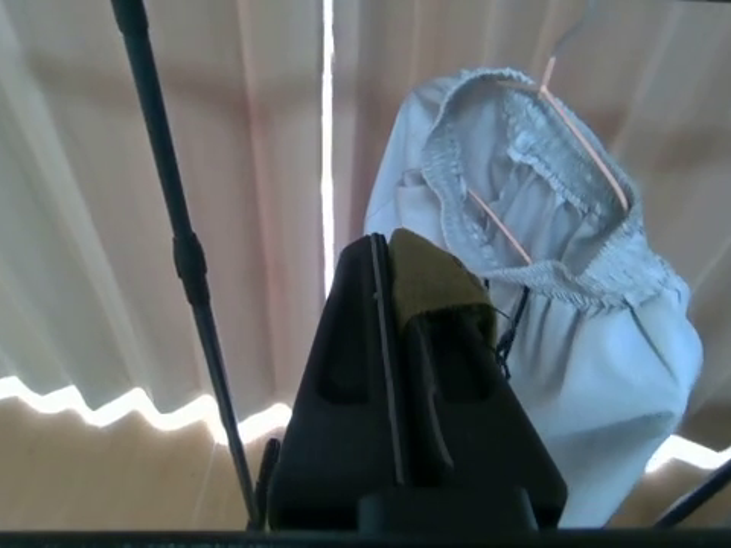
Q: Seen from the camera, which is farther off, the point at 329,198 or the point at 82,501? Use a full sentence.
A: When the point at 329,198 and the point at 82,501 are compared by camera distance, the farther is the point at 82,501.
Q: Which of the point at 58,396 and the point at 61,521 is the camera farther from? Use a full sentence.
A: Out of the point at 58,396 and the point at 61,521, the one further from the camera is the point at 58,396.
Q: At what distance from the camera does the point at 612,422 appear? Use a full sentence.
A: From where the picture was taken, the point at 612,422 is about 31.8 cm away.
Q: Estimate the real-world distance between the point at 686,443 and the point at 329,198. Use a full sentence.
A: In the real scene, the point at 686,443 and the point at 329,198 are separated by 96.7 cm, point to point.
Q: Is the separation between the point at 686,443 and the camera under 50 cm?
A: Nope
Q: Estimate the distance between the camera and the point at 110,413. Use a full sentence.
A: The distance from the camera to the point at 110,413 is 122.3 cm.
